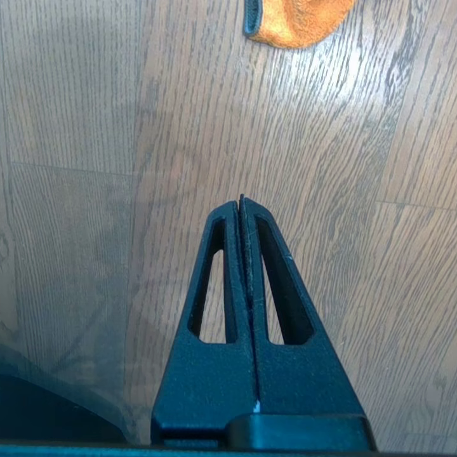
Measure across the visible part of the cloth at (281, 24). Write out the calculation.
Physical size ≈ 8.2 cm
Endpoints: (244, 24), (339, 24)
Size in pixels = 339 - 244 = 95 px
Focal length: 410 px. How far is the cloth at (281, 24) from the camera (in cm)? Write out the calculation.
Depth = focal length * physical size / size in pixels = 410 * 8.2 / 95 = 35.4 cm
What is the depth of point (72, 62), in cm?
38.4
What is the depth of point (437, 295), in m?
0.474
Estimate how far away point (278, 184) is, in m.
0.423
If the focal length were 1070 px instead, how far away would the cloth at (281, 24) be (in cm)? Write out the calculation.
Depth = focal length * physical size / size in pixels = 1070 * 8.2 / 95 = 92.4 cm
